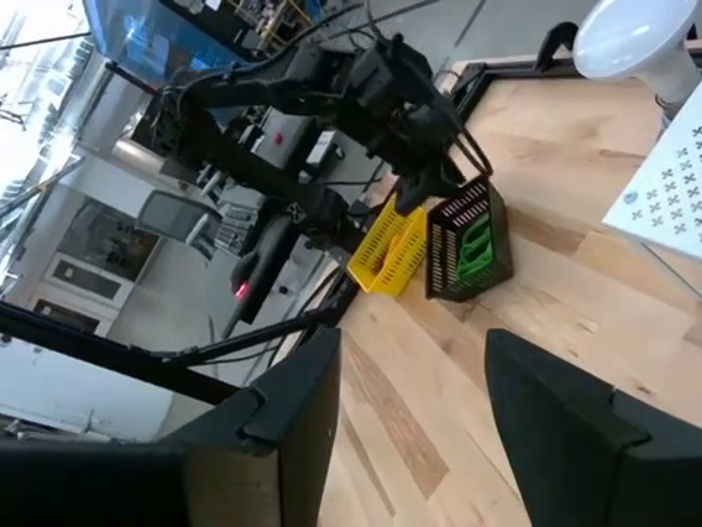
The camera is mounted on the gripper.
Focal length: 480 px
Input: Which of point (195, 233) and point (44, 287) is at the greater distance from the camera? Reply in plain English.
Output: My answer is point (44, 287).
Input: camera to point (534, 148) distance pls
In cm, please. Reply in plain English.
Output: Its depth is about 64.2 centimetres.
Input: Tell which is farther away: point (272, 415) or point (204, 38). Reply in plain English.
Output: Probably point (204, 38).
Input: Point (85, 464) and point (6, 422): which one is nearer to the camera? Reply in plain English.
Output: Point (85, 464) is nearer.
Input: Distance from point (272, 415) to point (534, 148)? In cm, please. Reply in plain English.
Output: Around 65.8 centimetres, point to point.
